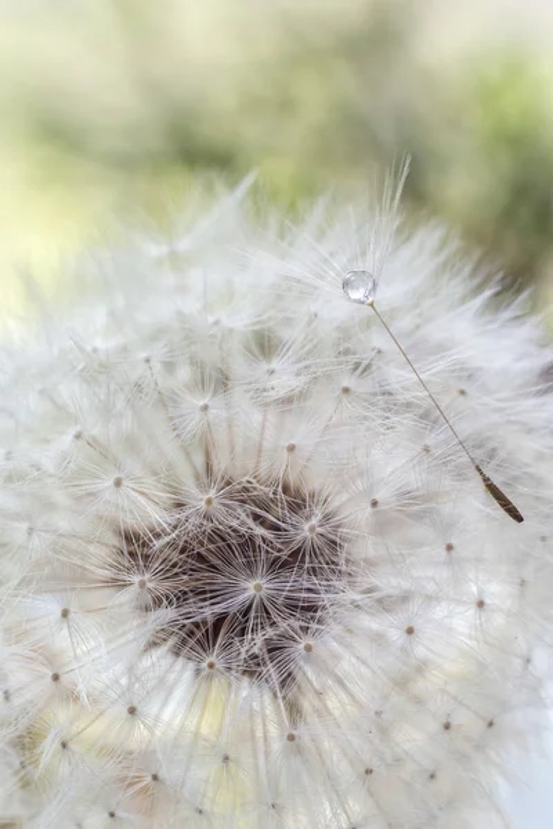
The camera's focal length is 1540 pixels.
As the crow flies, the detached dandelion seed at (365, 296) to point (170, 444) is 1.1 cm.
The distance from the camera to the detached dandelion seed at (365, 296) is 6.6 cm.
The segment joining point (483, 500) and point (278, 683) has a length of 1.2 cm.
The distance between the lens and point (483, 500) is 6.9 cm.
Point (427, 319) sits 7.3 cm from the camera.
